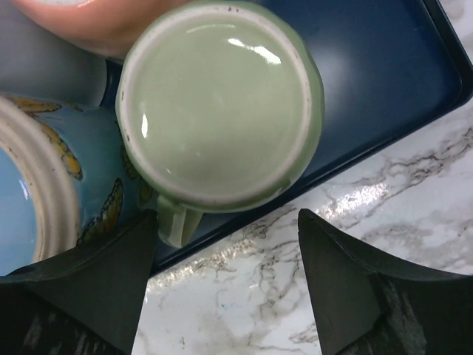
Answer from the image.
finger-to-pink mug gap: 0.098 meters
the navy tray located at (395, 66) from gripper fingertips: 0.140 meters
